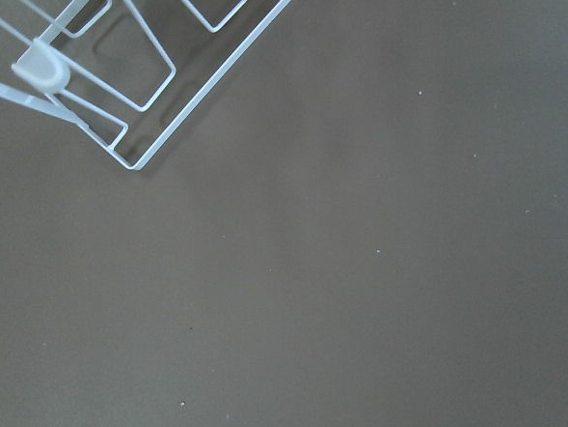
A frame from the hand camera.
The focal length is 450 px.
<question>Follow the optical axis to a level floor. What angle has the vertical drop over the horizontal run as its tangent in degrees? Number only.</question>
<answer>87</answer>
